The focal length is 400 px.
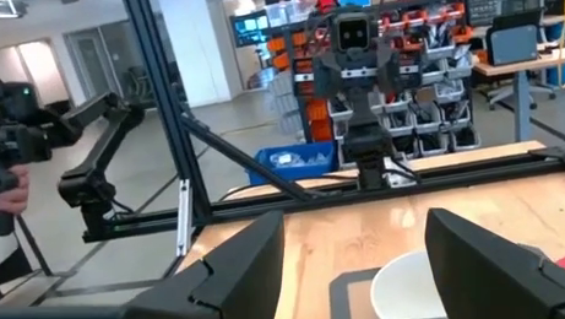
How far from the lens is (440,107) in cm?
223.3

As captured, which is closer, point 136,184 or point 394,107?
point 394,107

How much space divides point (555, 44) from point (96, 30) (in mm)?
4943

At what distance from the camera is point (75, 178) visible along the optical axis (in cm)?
84.6

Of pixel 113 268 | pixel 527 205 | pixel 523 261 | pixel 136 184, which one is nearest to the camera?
pixel 523 261

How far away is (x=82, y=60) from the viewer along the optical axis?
5163 mm

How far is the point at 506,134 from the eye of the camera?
306.9 cm

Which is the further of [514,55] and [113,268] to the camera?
[113,268]

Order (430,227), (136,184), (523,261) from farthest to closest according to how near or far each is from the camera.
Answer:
1. (136,184)
2. (430,227)
3. (523,261)

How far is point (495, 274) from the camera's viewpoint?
0.069 metres

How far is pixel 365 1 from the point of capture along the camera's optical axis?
2132 millimetres

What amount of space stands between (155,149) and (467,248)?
517.9 centimetres

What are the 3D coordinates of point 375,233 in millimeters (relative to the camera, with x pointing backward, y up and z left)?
(-656, -124, -157)

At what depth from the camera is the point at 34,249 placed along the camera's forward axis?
266.9 centimetres

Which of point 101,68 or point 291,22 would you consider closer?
point 291,22

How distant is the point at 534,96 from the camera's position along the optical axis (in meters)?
3.849

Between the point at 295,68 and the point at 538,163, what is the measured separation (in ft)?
6.859

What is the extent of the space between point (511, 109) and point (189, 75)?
4049 mm

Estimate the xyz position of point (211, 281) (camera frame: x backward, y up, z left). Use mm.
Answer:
(-67, -20, 12)

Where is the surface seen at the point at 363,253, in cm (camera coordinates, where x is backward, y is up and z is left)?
(-61.2, -14.6, -12.7)

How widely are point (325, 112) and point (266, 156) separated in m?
0.514

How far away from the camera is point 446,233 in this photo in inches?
3.50

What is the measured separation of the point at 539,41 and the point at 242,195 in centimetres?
222.3
